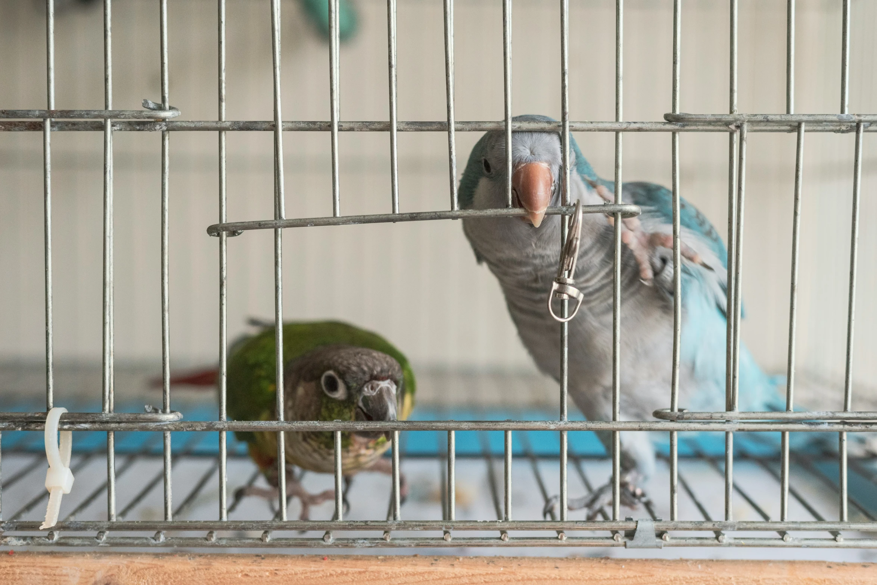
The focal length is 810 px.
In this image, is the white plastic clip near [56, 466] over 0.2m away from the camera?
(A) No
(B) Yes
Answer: (B)
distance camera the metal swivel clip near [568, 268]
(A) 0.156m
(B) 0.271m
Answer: (B)
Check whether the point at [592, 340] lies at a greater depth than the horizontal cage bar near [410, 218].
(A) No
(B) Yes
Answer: (B)
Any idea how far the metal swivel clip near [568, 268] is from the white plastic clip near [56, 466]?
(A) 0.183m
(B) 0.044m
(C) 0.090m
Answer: (A)
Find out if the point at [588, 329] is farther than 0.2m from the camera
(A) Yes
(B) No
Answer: (A)
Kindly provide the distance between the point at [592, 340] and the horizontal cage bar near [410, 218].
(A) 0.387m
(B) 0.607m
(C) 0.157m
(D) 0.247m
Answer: (C)
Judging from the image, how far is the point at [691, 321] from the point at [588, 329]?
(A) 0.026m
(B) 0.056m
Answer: (B)
